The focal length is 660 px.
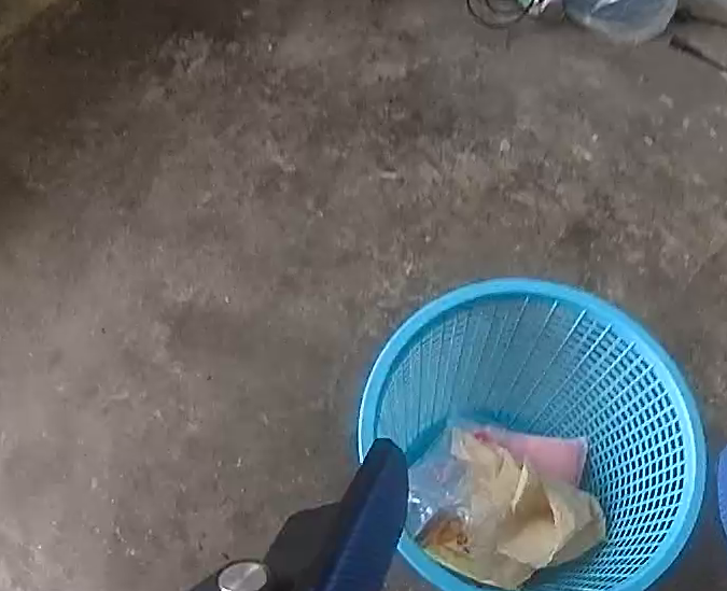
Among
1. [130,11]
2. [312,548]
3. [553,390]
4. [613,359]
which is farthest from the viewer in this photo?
[130,11]

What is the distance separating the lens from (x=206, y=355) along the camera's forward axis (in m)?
0.684

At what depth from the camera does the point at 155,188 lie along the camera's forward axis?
2.560 feet

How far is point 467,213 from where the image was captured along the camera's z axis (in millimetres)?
787

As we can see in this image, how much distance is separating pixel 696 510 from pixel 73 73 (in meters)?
0.935

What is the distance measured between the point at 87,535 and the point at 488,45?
2.756ft

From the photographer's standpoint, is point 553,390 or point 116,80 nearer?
point 553,390

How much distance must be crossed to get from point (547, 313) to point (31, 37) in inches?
35.43

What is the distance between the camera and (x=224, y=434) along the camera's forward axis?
64.6 cm

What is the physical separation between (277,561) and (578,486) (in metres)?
0.559

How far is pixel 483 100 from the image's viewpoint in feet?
2.895

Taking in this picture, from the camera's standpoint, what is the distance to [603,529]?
513 millimetres

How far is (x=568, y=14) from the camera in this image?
987 mm

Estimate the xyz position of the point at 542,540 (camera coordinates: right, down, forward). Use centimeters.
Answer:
(13.6, 20.0, 49.6)

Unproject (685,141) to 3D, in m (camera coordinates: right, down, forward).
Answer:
(0.470, -0.235, 0.882)

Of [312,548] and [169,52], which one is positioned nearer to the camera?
[312,548]

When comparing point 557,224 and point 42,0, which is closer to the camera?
point 557,224

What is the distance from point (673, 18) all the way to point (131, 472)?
112.0cm

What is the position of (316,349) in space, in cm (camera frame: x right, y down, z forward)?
(-5.1, 5.5, 69.4)

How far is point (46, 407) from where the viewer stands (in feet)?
2.122

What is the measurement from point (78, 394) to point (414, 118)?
53.8 centimetres

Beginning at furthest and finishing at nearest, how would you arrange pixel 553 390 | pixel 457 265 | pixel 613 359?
pixel 457 265
pixel 553 390
pixel 613 359

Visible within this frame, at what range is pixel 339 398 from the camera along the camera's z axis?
66.9cm
